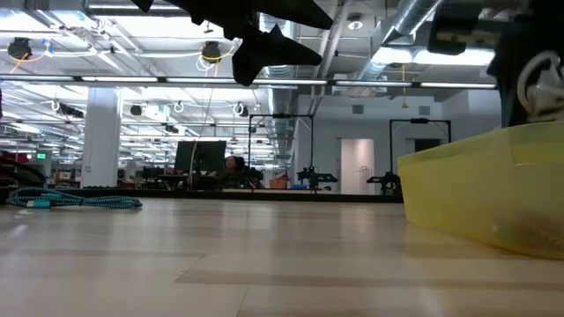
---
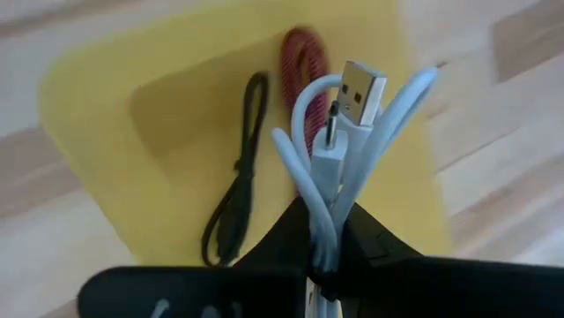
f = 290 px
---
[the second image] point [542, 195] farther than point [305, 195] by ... 19.2 centimetres
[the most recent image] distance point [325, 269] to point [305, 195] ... 2.2 centimetres
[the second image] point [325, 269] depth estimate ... 7.9 centimetres
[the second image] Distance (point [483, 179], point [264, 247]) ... 24.1 centimetres
